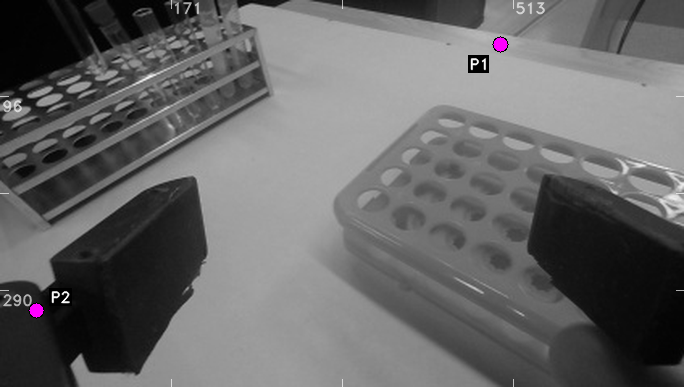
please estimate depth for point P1 It's about 0.460 metres away.
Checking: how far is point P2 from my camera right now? Somewhere near 0.053 metres.
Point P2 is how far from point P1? Approximately 0.527 metres.
